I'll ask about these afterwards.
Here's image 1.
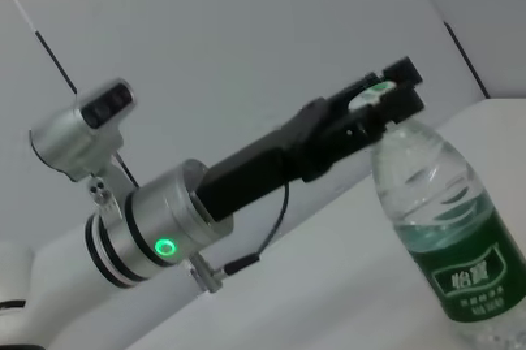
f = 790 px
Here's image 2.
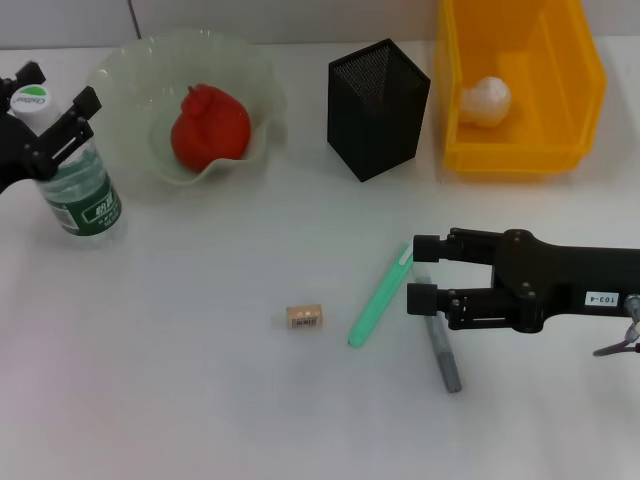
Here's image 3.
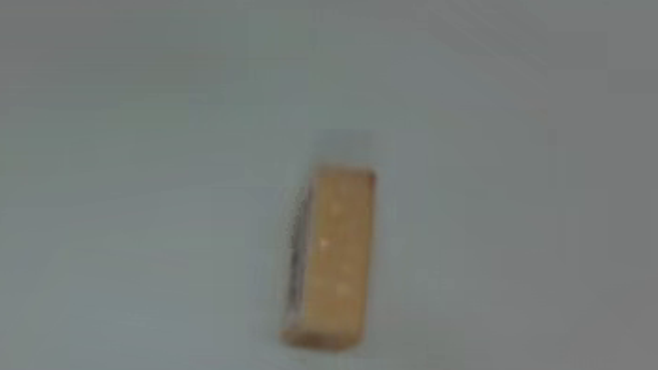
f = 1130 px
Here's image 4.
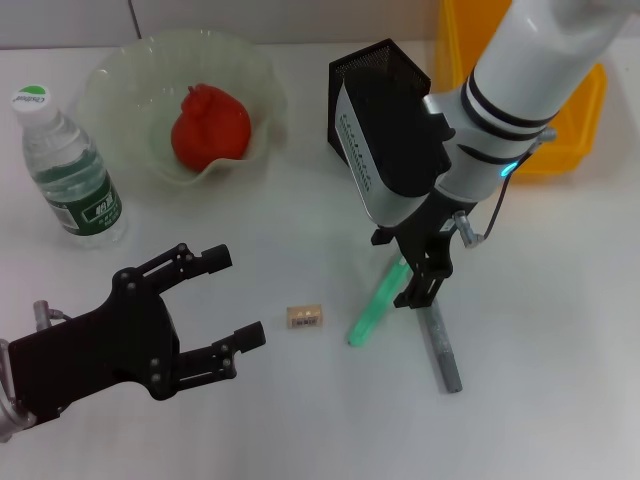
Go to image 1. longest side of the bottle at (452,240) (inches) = 6.1
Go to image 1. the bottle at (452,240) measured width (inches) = 2.3
